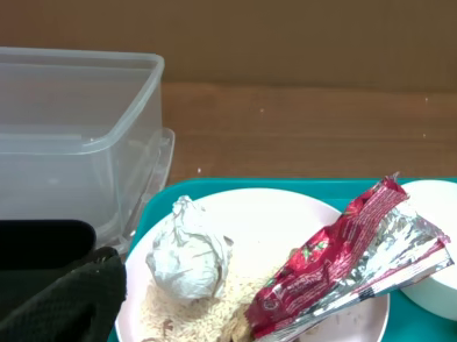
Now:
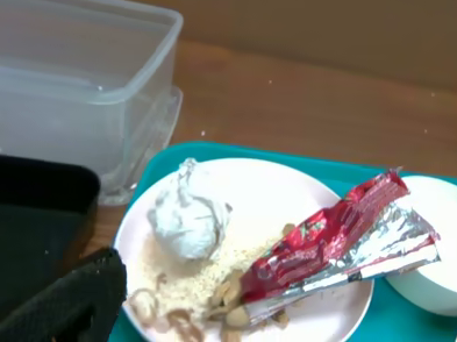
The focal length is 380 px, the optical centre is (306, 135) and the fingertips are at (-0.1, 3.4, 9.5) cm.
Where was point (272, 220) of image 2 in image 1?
[277, 247]
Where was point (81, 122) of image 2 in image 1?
[69, 175]
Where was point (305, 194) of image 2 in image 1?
[308, 216]
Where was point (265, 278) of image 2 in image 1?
[272, 308]
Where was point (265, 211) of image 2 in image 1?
[270, 238]
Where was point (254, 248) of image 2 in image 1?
[259, 279]
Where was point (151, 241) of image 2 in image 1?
[154, 286]
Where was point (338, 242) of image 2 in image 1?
[343, 259]
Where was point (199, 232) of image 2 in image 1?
[199, 269]
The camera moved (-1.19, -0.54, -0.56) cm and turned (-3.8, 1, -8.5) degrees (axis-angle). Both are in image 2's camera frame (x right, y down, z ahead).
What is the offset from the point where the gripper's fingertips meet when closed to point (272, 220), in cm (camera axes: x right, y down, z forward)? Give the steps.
Same point in image 1: (277, 247)
Lens distortion: small
Corrected for the turn = (277, 247) rotated by (3.8, -1, 8.5) degrees = (257, 214)
Disparity in x = 257 - 272 = -15 px
Pixels from centre = 257 - 306 = -49 px
Depth = (focal length * move right - pixels from centre * move ahead) / disparity = (380 * (-1.19) - (-49) * (-0.56)) / (-15) = (-452.2 - 27.44) / (-15) = -479.64 / (-15) = 32.0 cm
Right of the camera = (x - centre x) * depth / focal length = (272 - 306) * 32.0 / 380 = -2.9 cm
Down from the camera = (y - centre y) * depth / focal length = (220 - 135) * 32.0 / 380 = 7.2 cm
Offset = (right, down, depth) - fingertips = (-2.9, 7.2, 32.0) - (-0.1, 3.4, 9.5) = (-2.8, 3.8, 22.5) cm
Between the fingers? no
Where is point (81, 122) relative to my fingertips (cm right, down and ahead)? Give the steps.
Same point in image 1: (69, 175)
Lens distortion: small
Corrected for the turn = (69, 175) rotated by (3.8, -1, 8.5) degrees = (59, 114)
Disparity in x = 59 - 81 = -22 px
Pixels from centre = 59 - 306 = -247 px
Depth = (focal length * move right - pixels from centre * move ahead) / disparity = (380 * (-1.19) - (-247) * (-0.56)) / (-22) = (-452.2 - 138.32) / (-22) = -590.52 / (-22) = 26.8 cm
Right of the camera = (x - centre x) * depth / focal length = (81 - 306) * 26.8 / 380 = -15.9 cm
Down from the camera = (y - centre y) * depth / focal length = (122 - 135) * 26.8 / 380 = -0.9 cm
Offset = (right, down, depth) - fingertips = (-15.9, -0.9, 26.8) - (-0.1, 3.4, 9.5) = (-15.8, -4.3, 17.3) cm
Between the fingers? no
